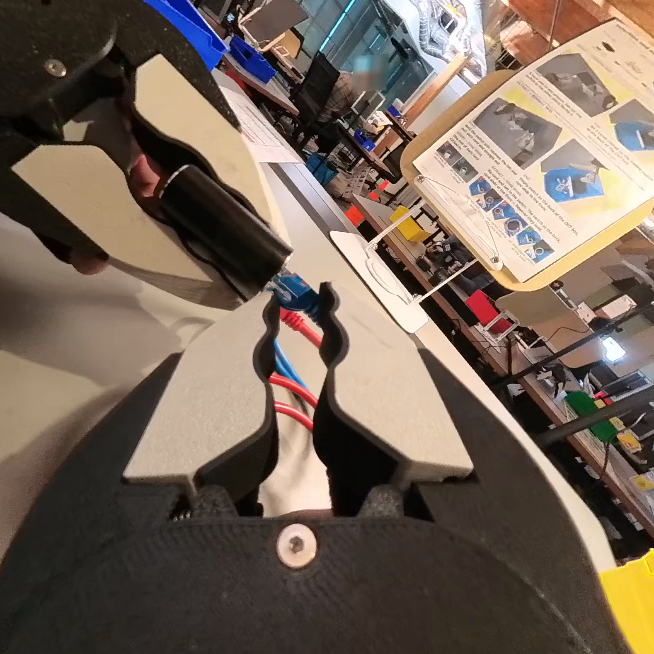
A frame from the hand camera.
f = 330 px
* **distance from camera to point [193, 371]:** 85 millimeters
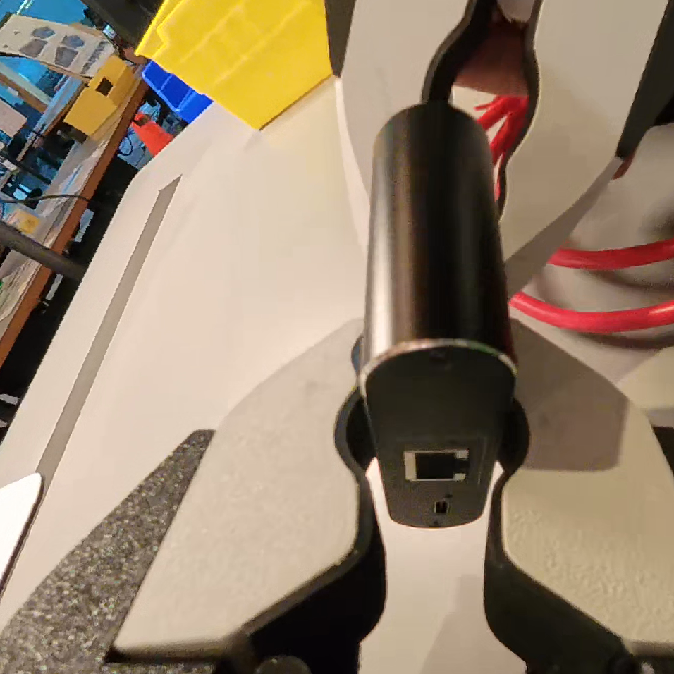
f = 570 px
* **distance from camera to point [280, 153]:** 467 millimeters
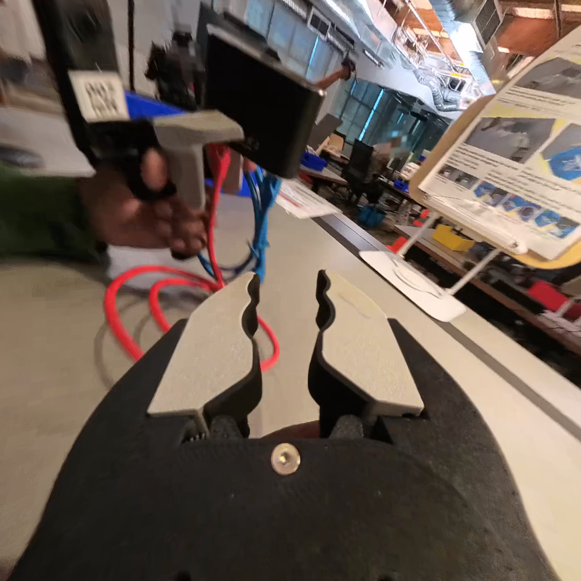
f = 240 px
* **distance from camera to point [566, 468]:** 285 millimeters
